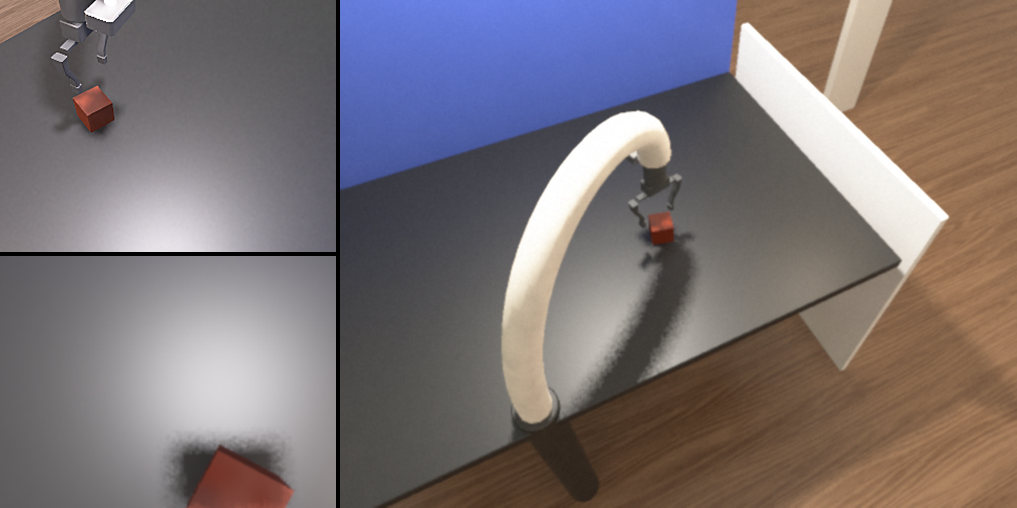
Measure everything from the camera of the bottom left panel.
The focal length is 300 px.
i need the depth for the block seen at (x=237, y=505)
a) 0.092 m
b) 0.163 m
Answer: b
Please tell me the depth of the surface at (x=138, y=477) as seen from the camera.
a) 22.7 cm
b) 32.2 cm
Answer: a
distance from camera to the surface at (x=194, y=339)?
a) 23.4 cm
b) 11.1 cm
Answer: a
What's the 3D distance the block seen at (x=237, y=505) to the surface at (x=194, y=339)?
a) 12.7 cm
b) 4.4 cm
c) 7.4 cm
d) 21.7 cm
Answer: a
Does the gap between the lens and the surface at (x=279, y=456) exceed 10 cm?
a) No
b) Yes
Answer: b
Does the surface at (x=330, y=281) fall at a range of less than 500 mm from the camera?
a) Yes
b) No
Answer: a
